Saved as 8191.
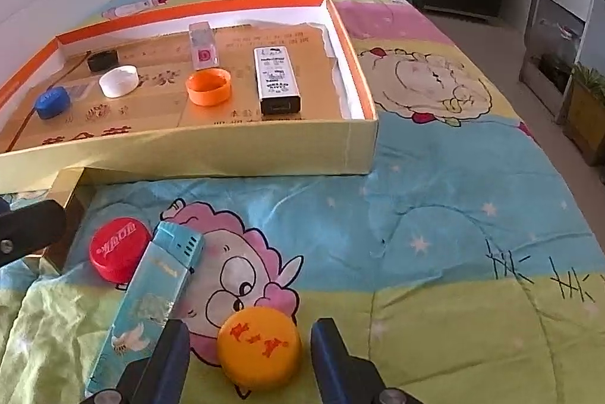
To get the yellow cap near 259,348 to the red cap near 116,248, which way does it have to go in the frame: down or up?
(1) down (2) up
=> 2
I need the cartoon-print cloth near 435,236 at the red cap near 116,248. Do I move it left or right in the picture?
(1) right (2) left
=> 2
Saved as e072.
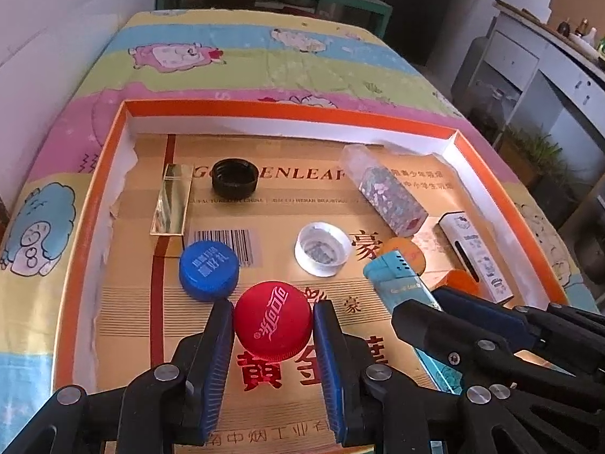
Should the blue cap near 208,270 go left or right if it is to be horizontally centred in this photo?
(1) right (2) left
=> 1
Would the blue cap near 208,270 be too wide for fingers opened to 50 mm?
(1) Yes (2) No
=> 2
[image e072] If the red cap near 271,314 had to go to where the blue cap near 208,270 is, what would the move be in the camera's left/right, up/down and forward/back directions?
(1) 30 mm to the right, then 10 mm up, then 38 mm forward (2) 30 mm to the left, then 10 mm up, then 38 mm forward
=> 2
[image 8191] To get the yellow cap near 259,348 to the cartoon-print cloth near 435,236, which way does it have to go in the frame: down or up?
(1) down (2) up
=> 2
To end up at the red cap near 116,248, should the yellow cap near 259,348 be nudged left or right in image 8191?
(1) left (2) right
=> 1
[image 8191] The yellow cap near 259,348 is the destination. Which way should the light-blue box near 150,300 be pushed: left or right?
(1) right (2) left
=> 1
